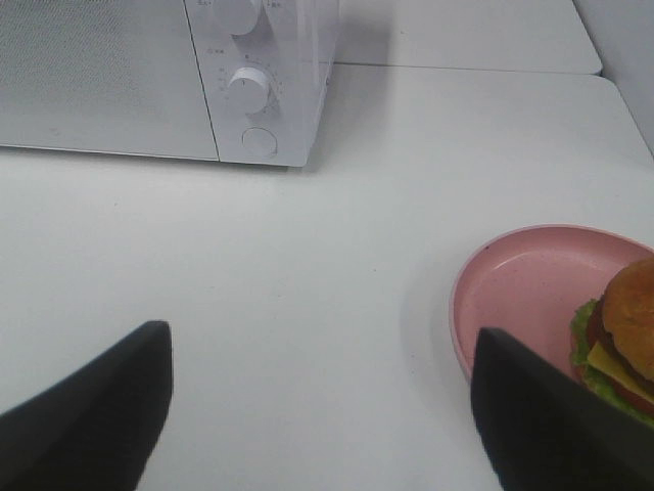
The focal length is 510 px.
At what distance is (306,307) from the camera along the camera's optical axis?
415mm

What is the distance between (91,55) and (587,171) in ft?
1.583

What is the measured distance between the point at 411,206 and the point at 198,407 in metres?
0.261

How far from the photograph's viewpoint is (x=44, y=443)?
0.066 meters

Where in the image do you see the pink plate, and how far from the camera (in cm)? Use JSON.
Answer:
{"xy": [511, 291], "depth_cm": 42.1}

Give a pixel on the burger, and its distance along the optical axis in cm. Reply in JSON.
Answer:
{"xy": [624, 343], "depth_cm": 32.3}

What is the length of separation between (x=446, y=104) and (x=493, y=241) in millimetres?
231

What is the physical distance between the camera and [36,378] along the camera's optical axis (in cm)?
38.0

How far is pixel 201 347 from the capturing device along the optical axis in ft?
1.288

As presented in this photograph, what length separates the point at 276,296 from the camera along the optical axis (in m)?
0.423

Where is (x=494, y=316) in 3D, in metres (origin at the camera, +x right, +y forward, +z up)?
(0.131, 0.404, -0.070)

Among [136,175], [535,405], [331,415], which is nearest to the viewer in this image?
[535,405]

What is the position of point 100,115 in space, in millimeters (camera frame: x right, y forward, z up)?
(-219, 497, 108)

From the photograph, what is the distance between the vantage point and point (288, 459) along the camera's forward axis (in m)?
0.335

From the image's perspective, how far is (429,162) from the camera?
1.761 feet

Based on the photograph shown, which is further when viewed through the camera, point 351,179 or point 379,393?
point 351,179

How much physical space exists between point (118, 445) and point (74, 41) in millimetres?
446

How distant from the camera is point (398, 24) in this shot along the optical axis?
0.748 m
